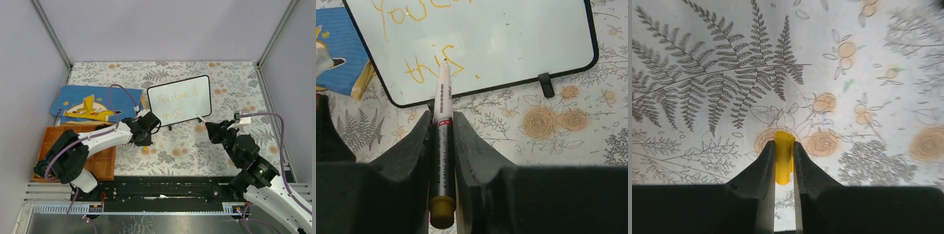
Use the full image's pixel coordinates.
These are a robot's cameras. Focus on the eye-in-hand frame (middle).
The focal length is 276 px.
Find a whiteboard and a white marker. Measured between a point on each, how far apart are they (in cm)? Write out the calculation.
Whiteboard: pixel (529, 17), depth ~ 32.3 cm
White marker: pixel (443, 90), depth ~ 17.0 cm
Difference in the image plane ~ 12.9 cm
Depth difference = 32.3 - 17.0 = 15.3 cm
Total distance = sqrt(difference in the image plane**2 + depth difference**2) = sqrt(12.9**2 + 15.3**2) = 20.0 cm
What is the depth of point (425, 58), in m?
0.39
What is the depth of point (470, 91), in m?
0.39
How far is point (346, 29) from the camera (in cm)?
63.9
